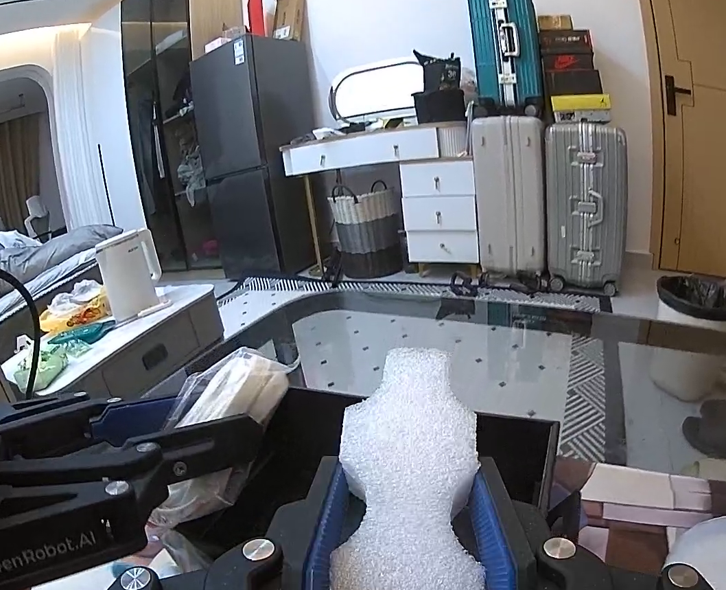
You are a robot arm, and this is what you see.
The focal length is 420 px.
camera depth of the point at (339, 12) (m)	2.14
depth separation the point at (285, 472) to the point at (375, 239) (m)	1.85
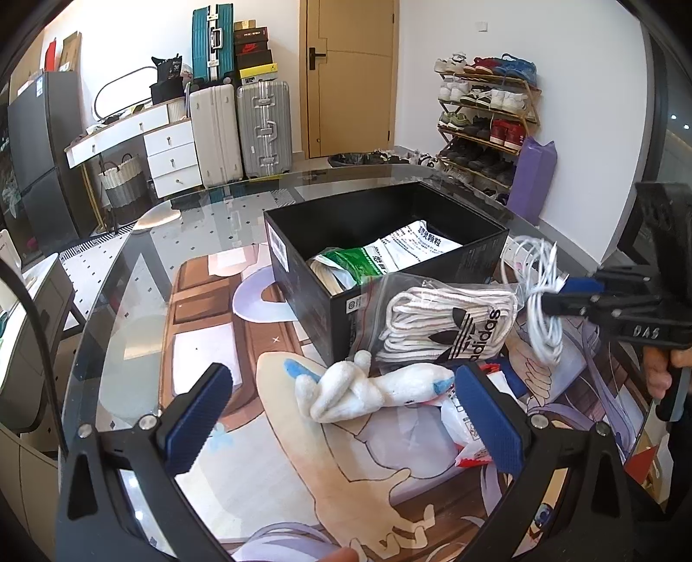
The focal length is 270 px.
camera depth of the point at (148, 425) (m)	0.06
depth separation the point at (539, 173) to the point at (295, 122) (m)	0.92
